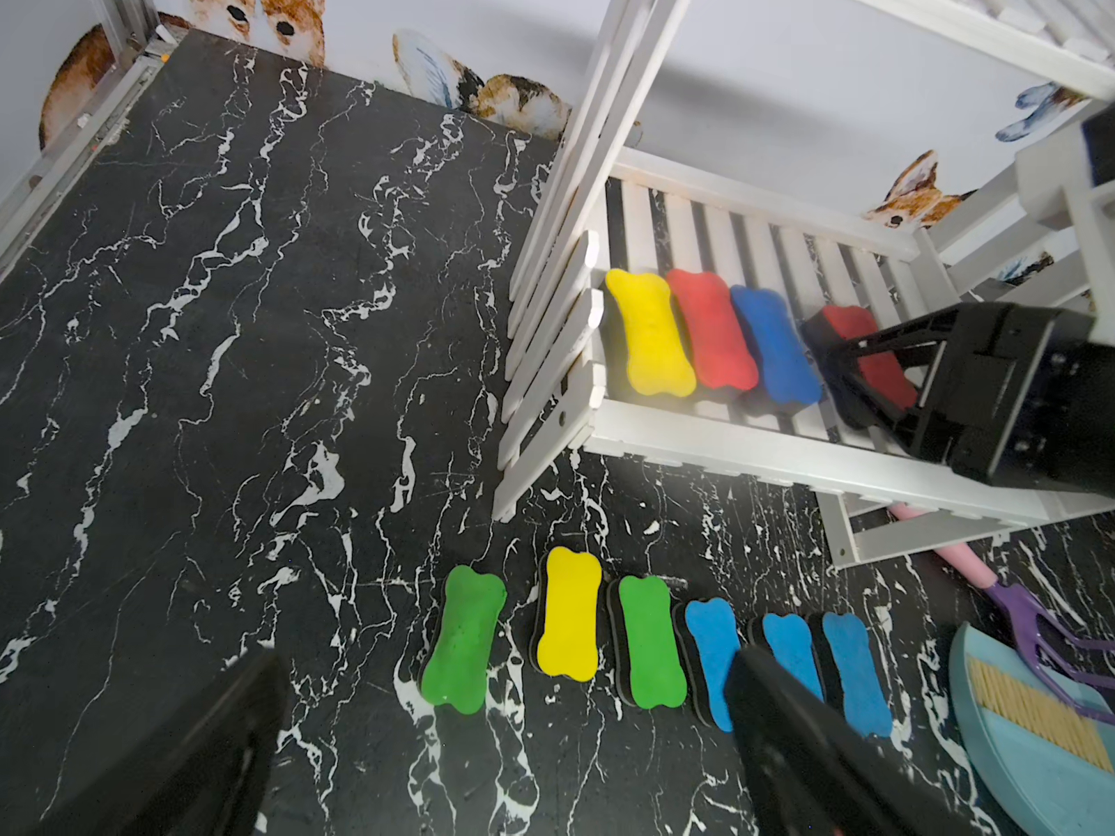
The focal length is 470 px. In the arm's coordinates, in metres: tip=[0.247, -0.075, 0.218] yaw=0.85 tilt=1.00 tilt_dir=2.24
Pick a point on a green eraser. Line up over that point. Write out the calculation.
Green eraser: pixel (462, 642)
Where the gripper would land: (413, 680)
Gap right in the image: about 0.024 m
Gap up in the image: about 0.017 m
Image right, in the arm's axes = (cos(yaw), sin(yaw)) = (cos(0.85), sin(0.85)) = (0.660, 0.751)
Image up, in the arm's axes = (-sin(yaw), cos(yaw)) = (-0.751, 0.660)
Move = gap right * image right + gap up * image up = 0.024 * (0.660, 0.751) + 0.017 * (-0.751, 0.660) = (0.003, 0.029) m
Target = tip + move = (0.247, -0.075) + (0.003, 0.029) = (0.250, -0.046) m
Length of the move = sqrt(0.003^2 + 0.029^2) = 0.029 m
Lined up before the move (within 0.02 m)? 0.029 >= 0.02, so no
